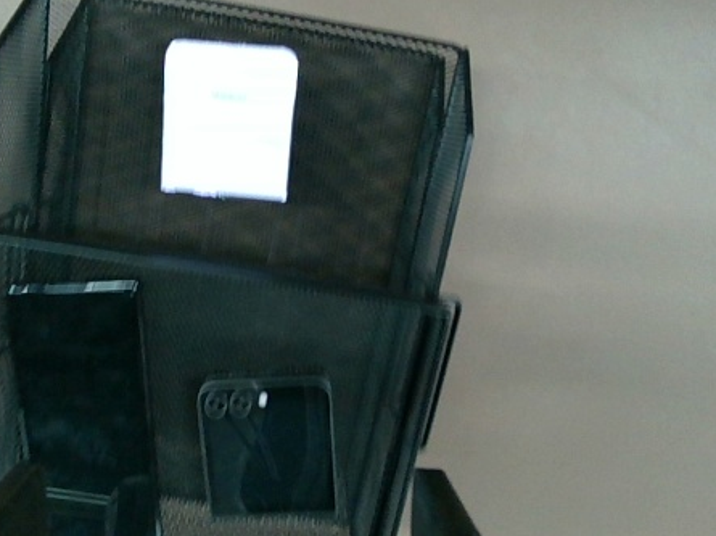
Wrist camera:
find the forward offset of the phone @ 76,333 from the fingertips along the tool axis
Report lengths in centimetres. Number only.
19.8
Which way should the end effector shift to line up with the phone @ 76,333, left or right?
left
